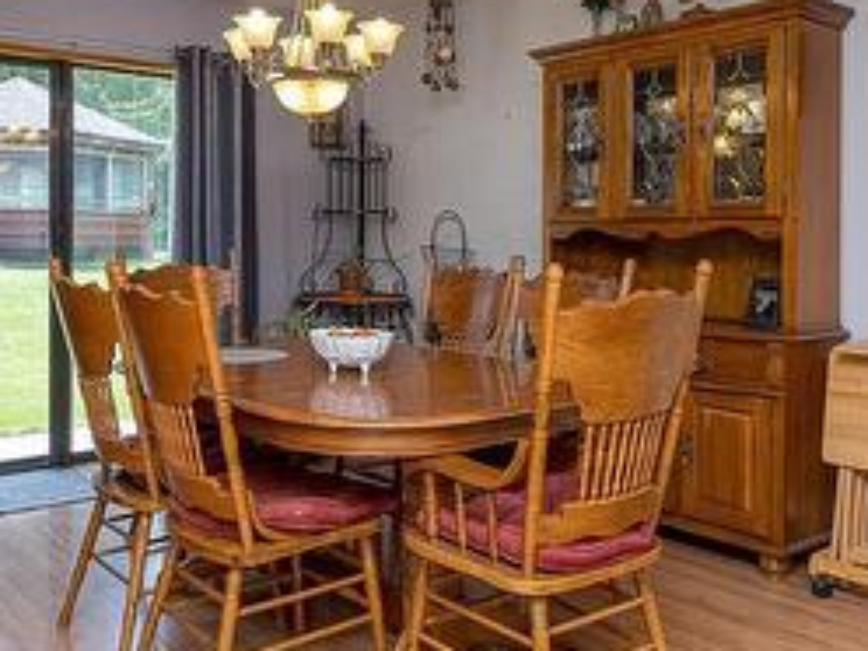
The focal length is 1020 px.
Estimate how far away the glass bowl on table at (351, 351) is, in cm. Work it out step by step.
Edge pixels: (309, 340), (394, 340)
Physical span ≈ 22.5 cm
Span in the image = 394 - 309 = 85 px
Depth = focal length · physical span / span in the image = 1020 · 22.5 / 85 = 270.0 cm
